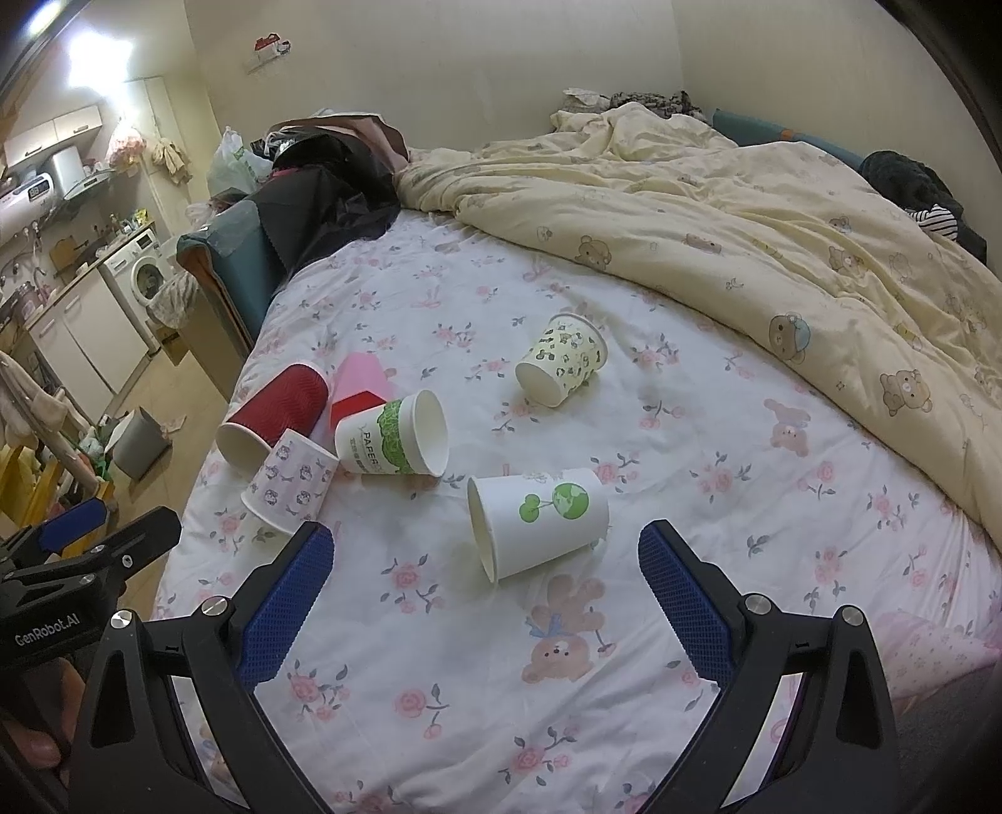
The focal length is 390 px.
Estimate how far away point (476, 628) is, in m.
0.232
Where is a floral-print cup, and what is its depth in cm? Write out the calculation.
Pixel: (572, 349)
Opposite edges: (523, 389), (594, 326)
Apparent size = √((594 − 523)² + (389 − 326)²) = 95 px
True size ≈ 9.0 cm
Distance from the camera = focal length × true size / apparent size = 390 × 9.0 / 95 = 36.9 cm
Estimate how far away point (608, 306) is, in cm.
43.8
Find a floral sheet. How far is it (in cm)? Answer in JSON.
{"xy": [405, 699], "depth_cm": 19.8}
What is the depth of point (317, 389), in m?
0.385
